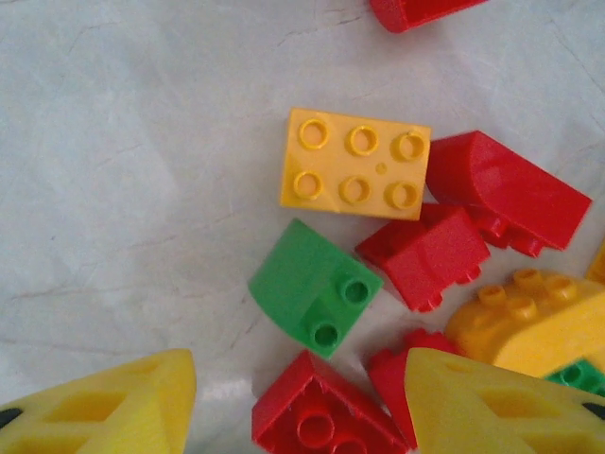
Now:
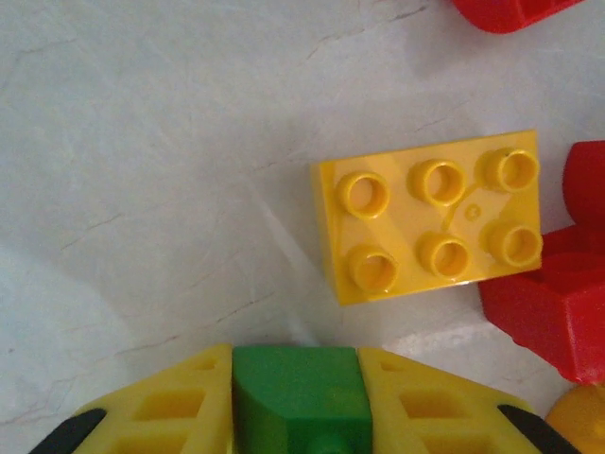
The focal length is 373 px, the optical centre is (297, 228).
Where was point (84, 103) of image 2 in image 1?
[123, 64]
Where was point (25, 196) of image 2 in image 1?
[75, 125]
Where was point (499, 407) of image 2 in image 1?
on the gripper
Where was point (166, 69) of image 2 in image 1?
[181, 45]
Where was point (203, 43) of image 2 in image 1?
[207, 30]
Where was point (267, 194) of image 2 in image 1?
[245, 136]
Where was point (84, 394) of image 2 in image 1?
[102, 276]
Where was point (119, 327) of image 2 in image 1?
[132, 226]
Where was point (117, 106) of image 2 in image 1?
[145, 68]
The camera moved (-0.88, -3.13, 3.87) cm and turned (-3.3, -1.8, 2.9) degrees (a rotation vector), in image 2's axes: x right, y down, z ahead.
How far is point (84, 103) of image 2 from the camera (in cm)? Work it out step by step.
Match in image 1: (123, 64)
Lens distortion: small
Corrected for the turn = (123, 64) rotated by (3.3, 1.8, -2.9) degrees = (124, 49)
Shift in y = 49 - 103 = -54 px
Pixels from centre = 49 - 228 = -179 px
Depth = (focal length × move down - pixels from centre × move ahead) / shift = (373 × (-3.13) - (-179) × 3.87) / (-54) = (-1167.49 - (-692.73)) / (-54) = -474.76 / (-54) = 8.8 cm
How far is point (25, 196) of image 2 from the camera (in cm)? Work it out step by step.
Match in image 1: (75, 125)
Lens distortion: small
Corrected for the turn = (75, 125) rotated by (3.3, 1.8, -2.9) degrees = (82, 115)
Shift in y = 115 - 196 = -81 px
Pixels from centre = 115 - 228 = -113 px
Depth = (focal length × move down - pixels from centre × move ahead) / shift = (373 × (-3.13) - (-113) × 3.87) / (-81) = (-1167.49 - (-437.31)) / (-81) = -730.18 / (-81) = 9.0 cm
